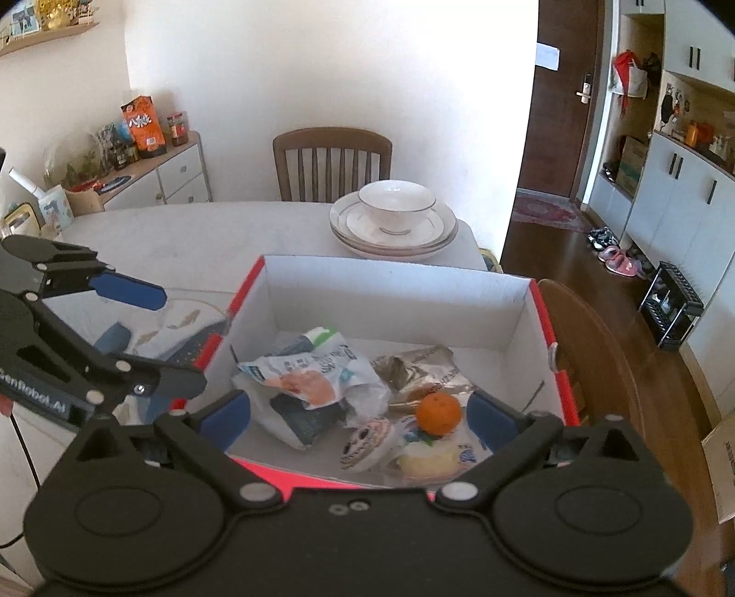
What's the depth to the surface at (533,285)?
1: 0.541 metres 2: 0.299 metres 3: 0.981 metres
2
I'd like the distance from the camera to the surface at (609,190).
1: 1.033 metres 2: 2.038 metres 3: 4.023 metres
2
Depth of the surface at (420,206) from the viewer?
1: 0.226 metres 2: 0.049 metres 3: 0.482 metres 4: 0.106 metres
3
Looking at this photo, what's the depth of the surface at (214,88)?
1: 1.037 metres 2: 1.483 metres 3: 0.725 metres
1
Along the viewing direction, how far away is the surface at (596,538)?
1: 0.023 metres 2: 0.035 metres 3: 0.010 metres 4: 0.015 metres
2
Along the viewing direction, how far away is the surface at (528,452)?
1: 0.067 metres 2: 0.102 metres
1
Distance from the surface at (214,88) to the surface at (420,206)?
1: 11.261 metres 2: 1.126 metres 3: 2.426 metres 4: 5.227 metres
2
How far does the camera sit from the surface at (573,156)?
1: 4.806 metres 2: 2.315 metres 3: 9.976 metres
2
